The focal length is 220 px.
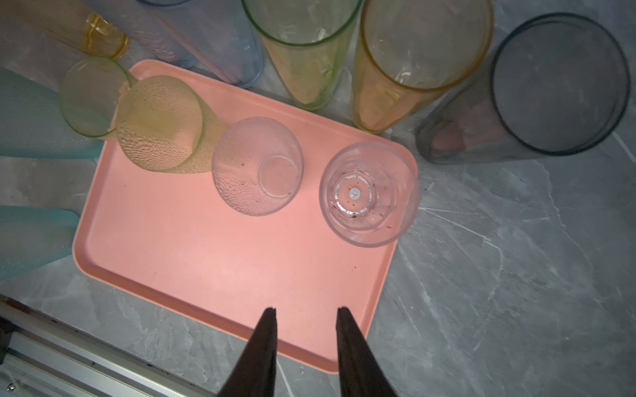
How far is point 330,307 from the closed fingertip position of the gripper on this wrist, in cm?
20.0

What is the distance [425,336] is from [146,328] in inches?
14.02

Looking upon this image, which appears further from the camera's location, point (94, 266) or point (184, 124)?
point (94, 266)

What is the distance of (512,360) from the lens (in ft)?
0.883

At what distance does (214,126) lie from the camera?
0.201 metres

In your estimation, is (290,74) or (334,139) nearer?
(290,74)

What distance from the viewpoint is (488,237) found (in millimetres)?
273

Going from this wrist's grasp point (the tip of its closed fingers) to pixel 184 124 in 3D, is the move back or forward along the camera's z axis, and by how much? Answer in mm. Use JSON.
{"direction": "forward", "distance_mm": 93}

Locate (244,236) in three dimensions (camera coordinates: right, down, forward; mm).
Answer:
(-84, 50, 283)

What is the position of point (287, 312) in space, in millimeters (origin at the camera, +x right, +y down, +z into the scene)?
(-30, 139, 280)

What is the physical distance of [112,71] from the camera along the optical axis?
213 millimetres

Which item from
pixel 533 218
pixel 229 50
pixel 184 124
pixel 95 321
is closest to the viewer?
pixel 184 124

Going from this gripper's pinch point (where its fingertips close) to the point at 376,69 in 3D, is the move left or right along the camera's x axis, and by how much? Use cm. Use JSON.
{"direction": "right", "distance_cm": 4.1}

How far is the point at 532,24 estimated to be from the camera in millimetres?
141

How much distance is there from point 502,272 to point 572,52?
224 millimetres

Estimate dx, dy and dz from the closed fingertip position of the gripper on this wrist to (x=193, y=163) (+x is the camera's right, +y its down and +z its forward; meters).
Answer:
(-0.104, -0.076, 0.101)

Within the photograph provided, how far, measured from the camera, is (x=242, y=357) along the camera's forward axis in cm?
6.9

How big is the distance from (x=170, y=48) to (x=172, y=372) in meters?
0.373

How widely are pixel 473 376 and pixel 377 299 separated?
5.87 inches

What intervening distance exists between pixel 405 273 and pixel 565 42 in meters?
0.232

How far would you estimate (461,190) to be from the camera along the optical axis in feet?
0.903

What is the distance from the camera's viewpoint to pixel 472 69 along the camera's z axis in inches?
5.49

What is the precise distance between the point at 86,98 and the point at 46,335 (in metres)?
0.308

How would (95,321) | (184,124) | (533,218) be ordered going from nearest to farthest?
(184,124) < (533,218) < (95,321)

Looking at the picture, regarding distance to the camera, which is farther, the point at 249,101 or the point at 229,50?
the point at 249,101

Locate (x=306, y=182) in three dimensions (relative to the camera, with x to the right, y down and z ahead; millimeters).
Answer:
(-6, -14, 281)

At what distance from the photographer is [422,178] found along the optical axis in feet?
0.912
